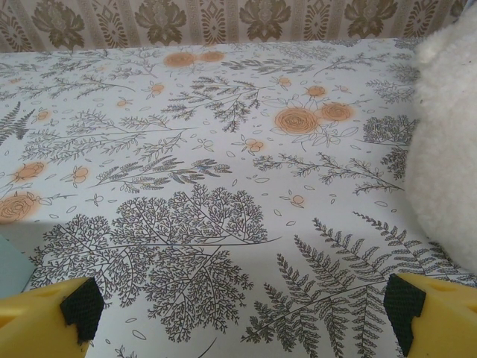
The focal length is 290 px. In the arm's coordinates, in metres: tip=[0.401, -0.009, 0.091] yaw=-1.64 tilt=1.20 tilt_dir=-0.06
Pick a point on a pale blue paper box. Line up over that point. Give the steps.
Pale blue paper box: at (17, 268)
Going straight down, the gripper lands at: (248, 350)
Gap right in the picture ≈ -0.134 m
Gap up in the picture ≈ 0.041 m
Picture right, in the arm's axes = (cos(yaw), sin(yaw)) = (cos(-1.64), sin(-1.64)) = (-0.069, -0.998)
Picture up, in the arm's axes = (-sin(yaw), cos(yaw)) = (0.998, -0.069)
Move = gap right · picture right + gap up · picture up = -0.134 · (-0.069, -0.998) + 0.041 · (0.998, -0.069) = (0.050, 0.131) m
Target = tip + move = (0.401, -0.009) + (0.050, 0.131) = (0.451, 0.122) m
Distance to move = √(0.050² + 0.131²) = 0.140 m
Already lined up (within 0.02 m)? 0.140 ≥ 0.02, so no
